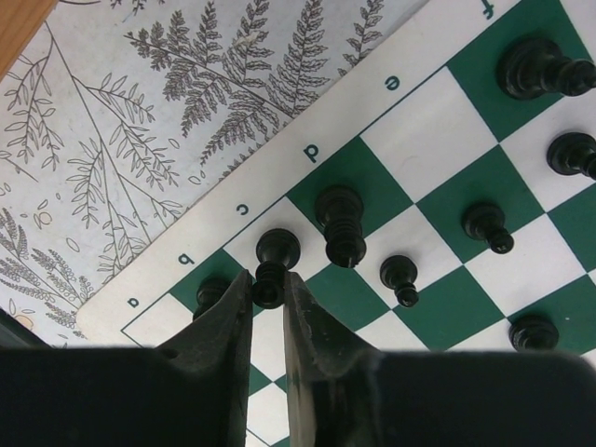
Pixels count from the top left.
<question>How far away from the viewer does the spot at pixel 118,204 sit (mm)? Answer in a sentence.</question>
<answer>The spot at pixel 118,204 is at a depth of 169 millimetres.</answer>
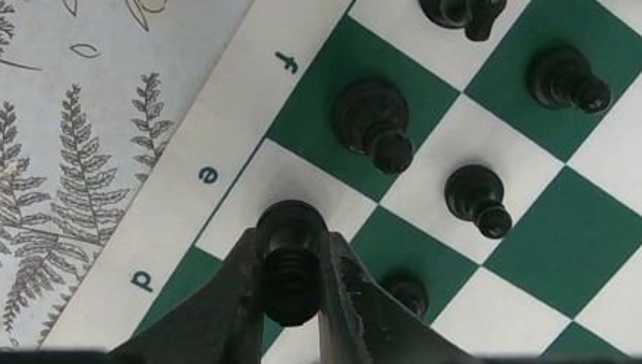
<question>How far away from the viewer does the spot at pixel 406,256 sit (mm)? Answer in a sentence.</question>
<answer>The spot at pixel 406,256 is at a depth of 182 millimetres.</answer>
